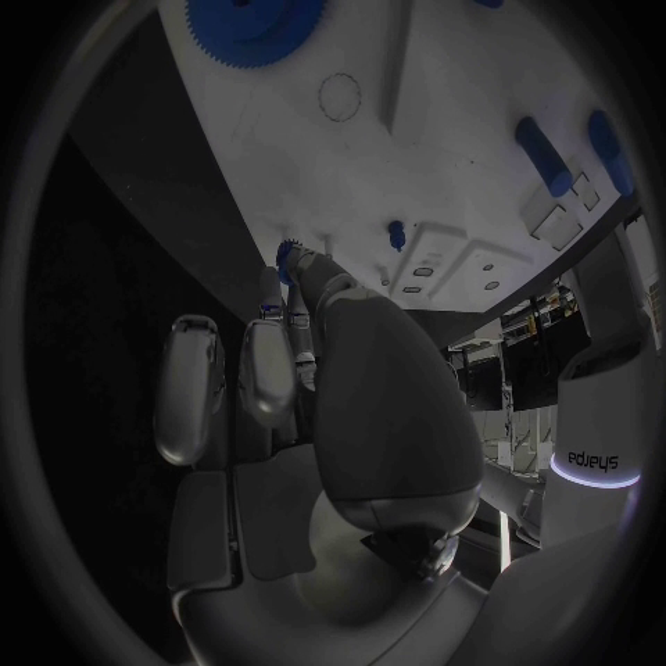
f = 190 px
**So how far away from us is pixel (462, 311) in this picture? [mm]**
296 millimeters

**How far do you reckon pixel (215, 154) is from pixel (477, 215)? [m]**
0.213 meters

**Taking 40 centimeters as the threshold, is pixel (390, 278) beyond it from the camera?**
No

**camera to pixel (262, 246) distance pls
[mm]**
176 millimeters

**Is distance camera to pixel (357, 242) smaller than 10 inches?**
Yes

